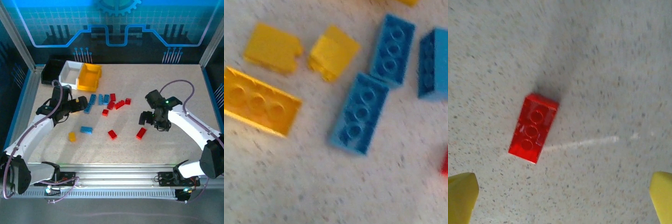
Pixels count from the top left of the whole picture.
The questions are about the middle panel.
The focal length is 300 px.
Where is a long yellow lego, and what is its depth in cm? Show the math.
Pixel: (253, 100)
Opposite edges: (244, 122), (263, 82)
Apparent size = √((263 − 244)² + (122 − 82)²) = 44 px
Real size ≈ 3.3 cm
Distance = focal length × real size / apparent size = 300 × 3.3 / 44 = 22.5 cm
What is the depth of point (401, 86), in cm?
26.4
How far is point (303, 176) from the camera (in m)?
0.243
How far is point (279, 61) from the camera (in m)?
0.244
